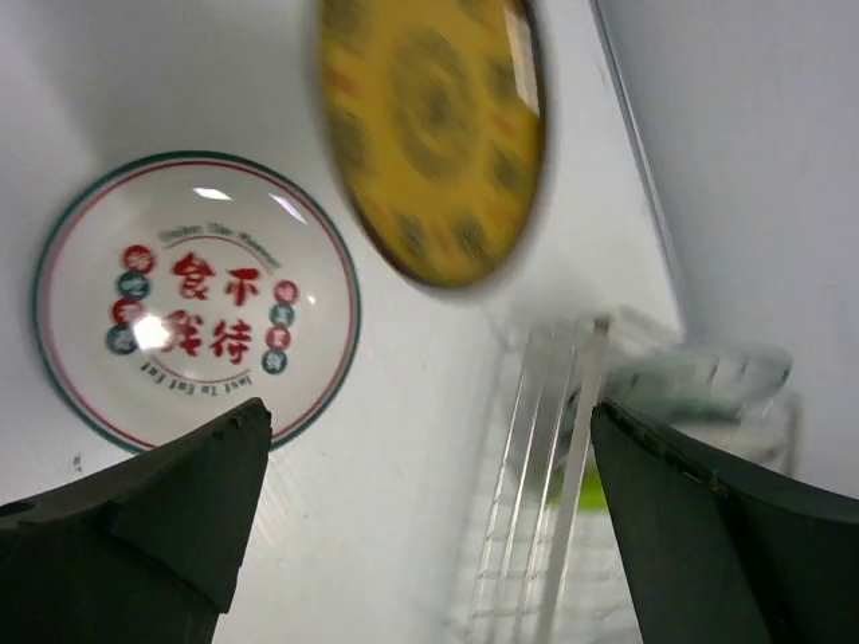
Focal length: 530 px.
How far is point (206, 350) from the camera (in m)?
0.301
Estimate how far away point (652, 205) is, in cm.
60.6
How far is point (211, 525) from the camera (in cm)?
10.8
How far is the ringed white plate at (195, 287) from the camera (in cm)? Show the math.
Physical size ≈ 17.3 cm
Opposite edges: (32, 306), (358, 294)
Apparent size = √((358 - 32)² + (306 - 294)²) = 326 px
Depth = focal length × physical size / apparent size = 530 × 17.3 / 326 = 28.1 cm
